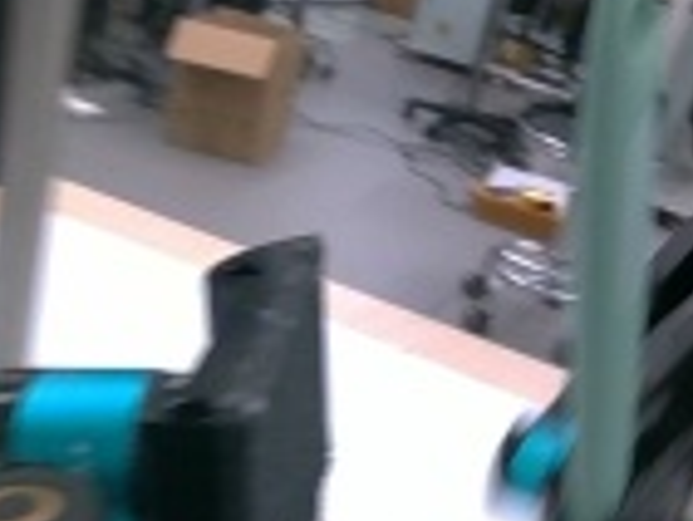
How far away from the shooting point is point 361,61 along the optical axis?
4.326 metres

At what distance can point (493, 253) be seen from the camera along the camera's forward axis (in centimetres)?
266.5

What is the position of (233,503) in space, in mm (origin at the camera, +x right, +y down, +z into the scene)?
(-8, 18, 78)

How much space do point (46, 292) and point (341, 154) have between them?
9.016ft

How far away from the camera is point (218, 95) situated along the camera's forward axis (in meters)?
2.926

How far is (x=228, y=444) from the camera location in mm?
77

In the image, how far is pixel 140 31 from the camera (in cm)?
368.0

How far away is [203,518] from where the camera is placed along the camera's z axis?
7.8cm

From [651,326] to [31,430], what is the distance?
0.528 ft

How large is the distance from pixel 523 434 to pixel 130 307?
1.428ft

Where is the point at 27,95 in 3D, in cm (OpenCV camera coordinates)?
(-10.1, -5.2, 35.3)

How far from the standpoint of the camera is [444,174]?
332.3cm

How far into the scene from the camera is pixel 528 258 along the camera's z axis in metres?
2.666

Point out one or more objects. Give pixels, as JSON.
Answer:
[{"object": "green handle", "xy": [611, 277]}]
